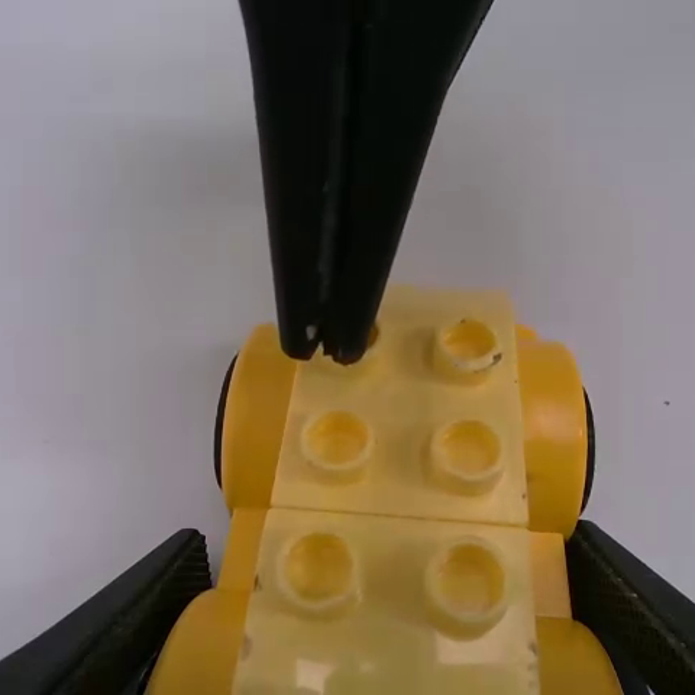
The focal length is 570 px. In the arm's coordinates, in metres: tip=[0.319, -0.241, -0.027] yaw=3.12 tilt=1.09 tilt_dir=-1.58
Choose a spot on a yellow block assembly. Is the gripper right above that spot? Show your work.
Yellow block assembly: pixel (400, 479)
Spot straight below the gripper: (383, 558)
Offset right in the image ~ 0.003 m
Offset up in the image ~ 0.001 m
Image right, in the arm's axes = (cos(yaw), sin(yaw)) = (cos(3.12), sin(3.12)) = (-1.000, 0.022)
Image up, in the arm's axes = (-sin(yaw), cos(yaw)) = (-0.022, -1.000)
Move = offset right * image right + offset up * image up = 0.003 * (-1.000, 0.022) + 0.001 * (-0.022, -1.000) = (-0.003, -0.001) m
Goal = tip + move = (0.319, -0.241) + (-0.003, -0.001) = (0.316, -0.242) m
Distance to move = sqrt((-0.003)**2 + (-0.001)**2) = 0.003 m
Lined up (within 0.02 m)? 0.003 < 0.02, so yes
